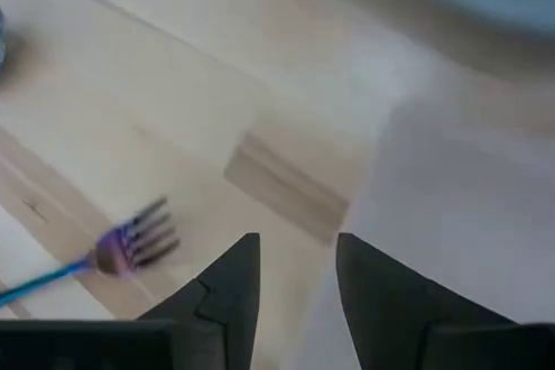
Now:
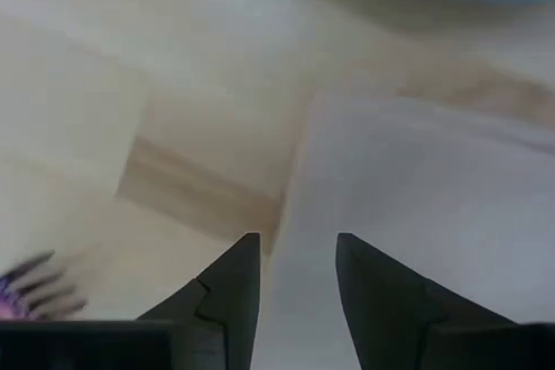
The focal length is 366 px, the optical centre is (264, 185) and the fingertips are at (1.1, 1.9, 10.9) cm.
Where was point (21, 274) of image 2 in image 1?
[142, 219]
